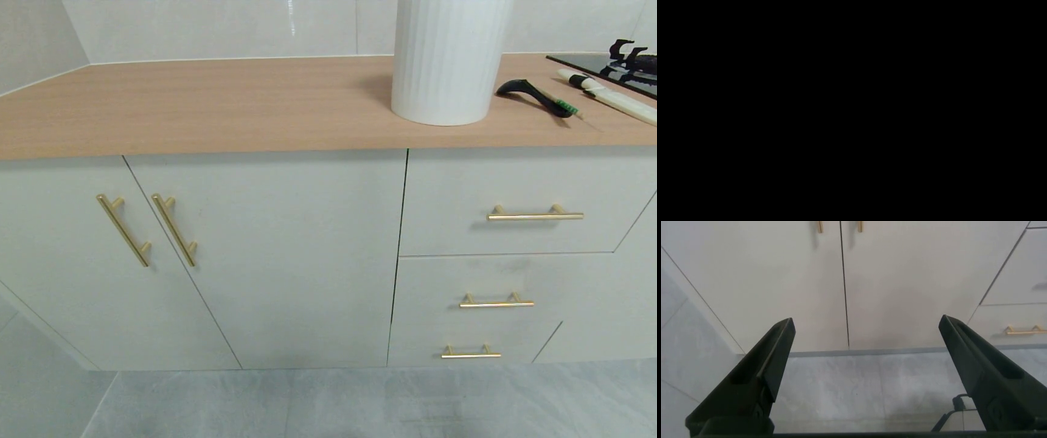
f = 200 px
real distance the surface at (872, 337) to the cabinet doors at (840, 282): 25.3 centimetres
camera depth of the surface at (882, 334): 67.7 centimetres
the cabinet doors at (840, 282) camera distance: 50.3 centimetres
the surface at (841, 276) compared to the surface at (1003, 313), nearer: the surface at (841, 276)
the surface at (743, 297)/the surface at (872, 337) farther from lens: the surface at (872, 337)
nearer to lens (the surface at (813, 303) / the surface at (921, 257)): the surface at (921, 257)
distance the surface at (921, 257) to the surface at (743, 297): 46.1 centimetres
